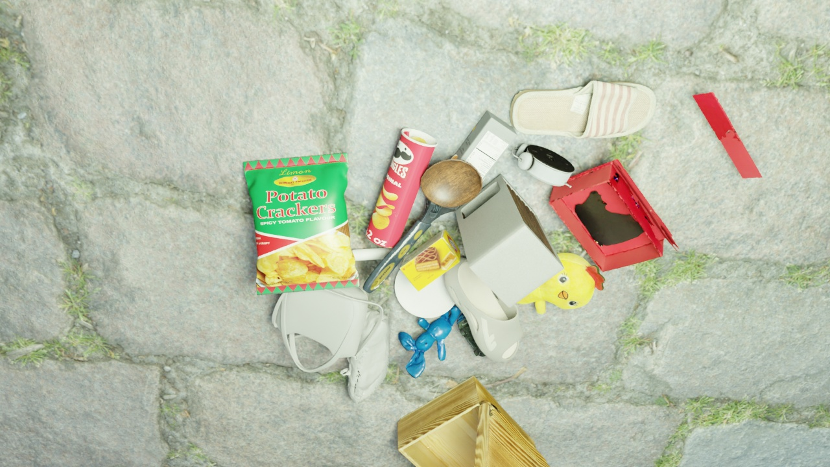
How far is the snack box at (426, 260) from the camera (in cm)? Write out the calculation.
Edges: (407, 278), (455, 242)
Actual size across the view ~ 11.8 cm
Apparent size = sqrt((455 - 407)**2 + (278 - 242)**2) = 60 px
Focal length ~ 600 px
Depth = focal length * actual size / apparent size = 600 * 11.8 / 60 = 118.0 cm
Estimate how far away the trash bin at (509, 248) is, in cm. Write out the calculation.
Edges: (471, 201), (541, 285)
Actual size across the view ~ 19.9 cm
Apparent size = sqrt((541 - 471)**2 + (285 - 201)**2) = 109 px
Depth = focal length * actual size / apparent size = 600 * 19.9 / 109 = 109.5 cm
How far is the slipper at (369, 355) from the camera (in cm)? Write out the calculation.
Edges: (388, 319), (351, 399)
Actual size across the view ~ 19.1 cm
Apparent size = sqrt((388 - 351)**2 + (399 - 319)**2) = 88 px
Depth = focal length * actual size / apparent size = 600 * 19.1 / 88 = 130.2 cm
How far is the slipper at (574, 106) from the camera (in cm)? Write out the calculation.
Edges: (510, 111), (655, 107)
Actual size across the view ~ 26.1 cm
Apparent size = sqrt((655 - 510)**2 + (111 - 107)**2) = 145 px
Depth = focal length * actual size / apparent size = 600 * 26.1 / 145 = 108.0 cm
